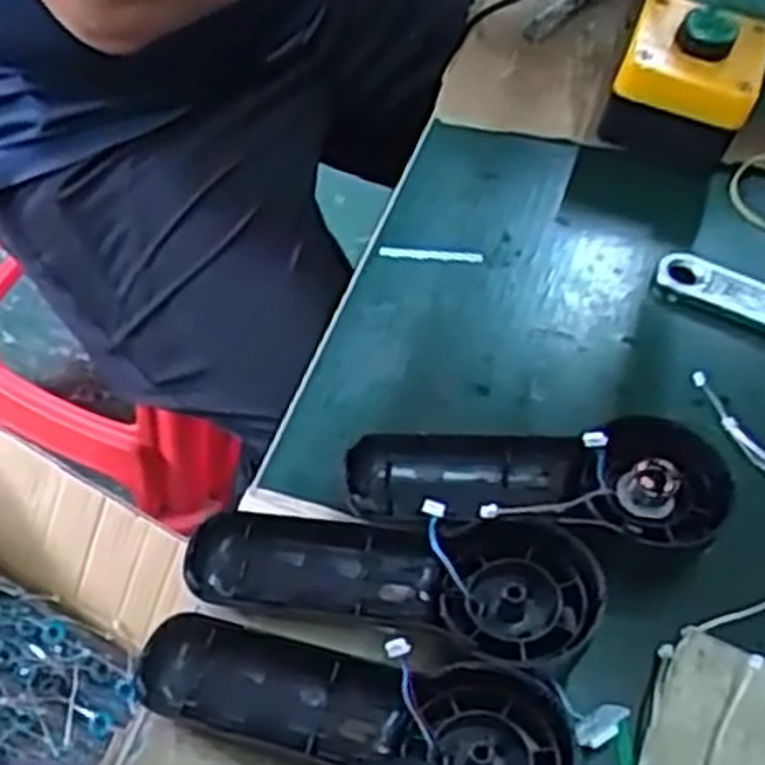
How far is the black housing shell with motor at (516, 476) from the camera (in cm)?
41.9
